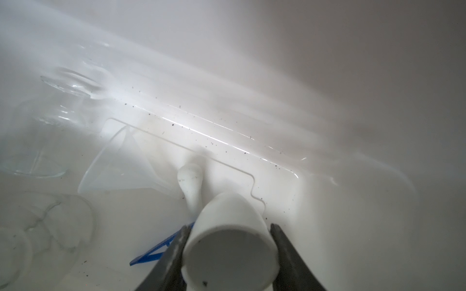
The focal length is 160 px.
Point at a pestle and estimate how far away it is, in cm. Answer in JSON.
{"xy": [190, 181], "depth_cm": 17.3}
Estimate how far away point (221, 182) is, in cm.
17.8
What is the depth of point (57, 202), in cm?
17.2
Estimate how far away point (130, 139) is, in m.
0.18
